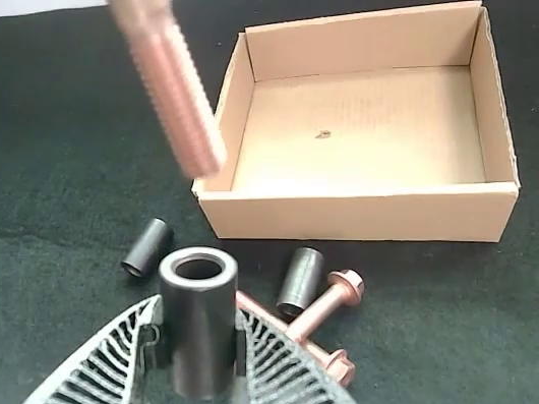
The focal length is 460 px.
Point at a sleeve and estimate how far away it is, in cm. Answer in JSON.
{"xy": [198, 330], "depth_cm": 11.5}
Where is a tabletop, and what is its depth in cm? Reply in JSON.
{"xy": [11, 204], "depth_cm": 38.4}
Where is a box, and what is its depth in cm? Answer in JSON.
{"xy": [356, 216], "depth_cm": 25.5}
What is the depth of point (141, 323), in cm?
11.7
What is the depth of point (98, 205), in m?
0.35
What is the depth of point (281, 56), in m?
0.35
